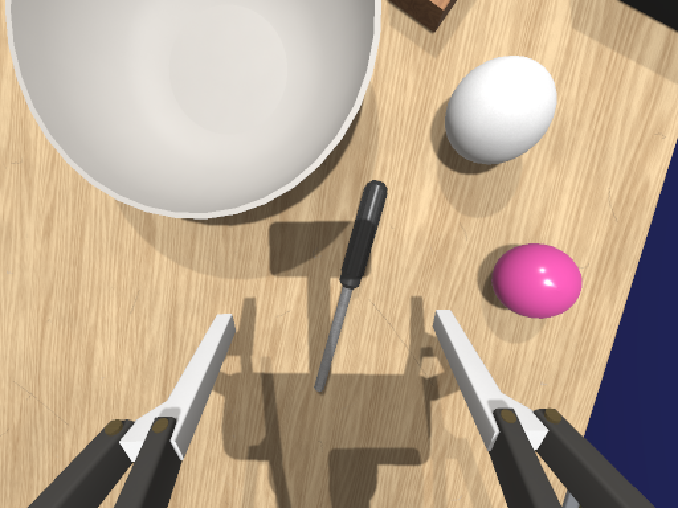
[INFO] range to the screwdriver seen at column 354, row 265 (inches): 7
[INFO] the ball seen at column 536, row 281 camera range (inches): 6
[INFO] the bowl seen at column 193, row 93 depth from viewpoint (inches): 7
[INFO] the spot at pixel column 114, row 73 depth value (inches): 7
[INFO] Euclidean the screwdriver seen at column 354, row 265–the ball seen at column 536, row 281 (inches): 4
